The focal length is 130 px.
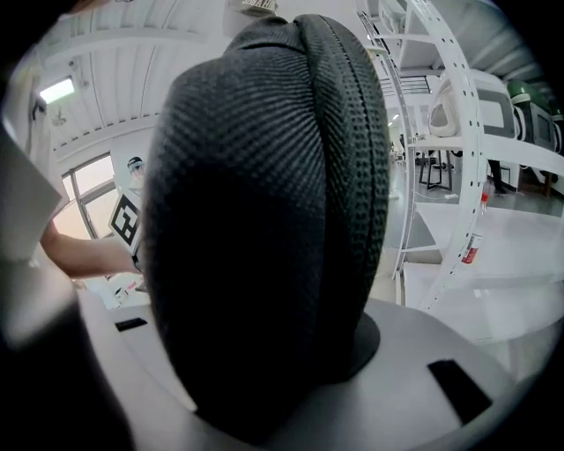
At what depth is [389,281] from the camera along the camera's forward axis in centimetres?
84.4
